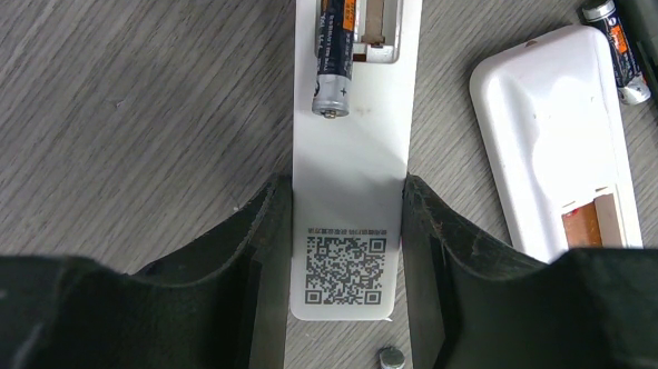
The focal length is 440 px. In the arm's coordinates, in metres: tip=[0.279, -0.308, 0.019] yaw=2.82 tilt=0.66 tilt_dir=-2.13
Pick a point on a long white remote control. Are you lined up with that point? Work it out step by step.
Long white remote control: at (351, 122)
Where the gripper would land, going straight down: (347, 183)
Error right in the image: about -0.001 m
Error up in the image: about 0.026 m
Image right, in the arm's axes = (cos(yaw), sin(yaw)) = (cos(2.82), sin(2.82)) = (-0.949, 0.316)
Image up, in the arm's axes = (-sin(yaw), cos(yaw)) = (-0.316, -0.949)
Move = error right * image right + error up * image up = -0.001 * (-0.949, 0.316) + 0.026 * (-0.316, -0.949) = (-0.007, -0.025) m
New position = tip + move = (0.279, -0.308) + (-0.007, -0.025) = (0.272, -0.333) m
Distance to move = sqrt((-0.007)^2 + (-0.025)^2) = 0.026 m
Lined up (within 0.02 m)? 0.026 >= 0.02, so no
